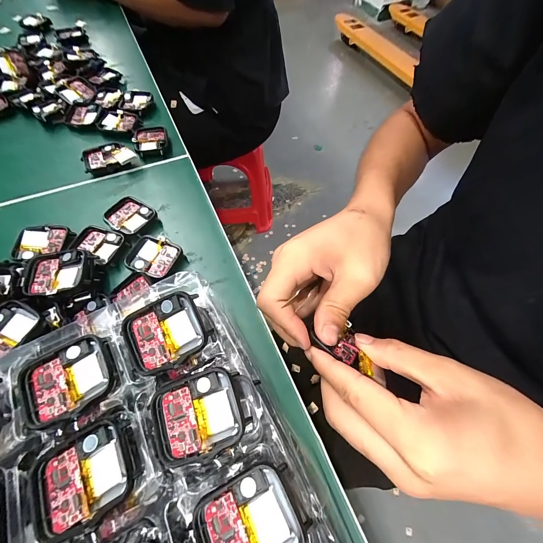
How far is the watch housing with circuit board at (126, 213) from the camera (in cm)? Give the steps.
Opposite edges: (113, 229), (143, 203)
Physical size ~ 3.9 cm
Apparent size = sqrt((143 - 113)**2 + (229 - 203)**2) = 40 px
Focal length ~ 260 px
Depth = focal length * physical size / apparent size = 260 * 3.9 / 40 = 25.4 cm
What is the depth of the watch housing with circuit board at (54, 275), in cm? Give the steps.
Opposite edges: (23, 280), (94, 266)
Physical size ~ 5.7 cm
Apparent size = sqrt((94 - 23)**2 + (280 - 266)**2) = 72 px
Depth = focal length * physical size / apparent size = 260 * 5.7 / 72 = 20.6 cm
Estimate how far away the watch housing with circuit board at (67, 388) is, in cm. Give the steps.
Opposite edges: (25, 402), (109, 361)
Physical size ~ 5.1 cm
Apparent size = sqrt((109 - 25)**2 + (402 - 361)**2) = 93 px
Depth = focal length * physical size / apparent size = 260 * 5.1 / 93 = 14.3 cm
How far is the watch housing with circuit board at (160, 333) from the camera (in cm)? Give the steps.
Opposite edges: (129, 349), (201, 320)
Physical size ~ 4.4 cm
Apparent size = sqrt((201 - 129)**2 + (349 - 320)**2) = 78 px
Depth = focal length * physical size / apparent size = 260 * 4.4 / 78 = 14.7 cm
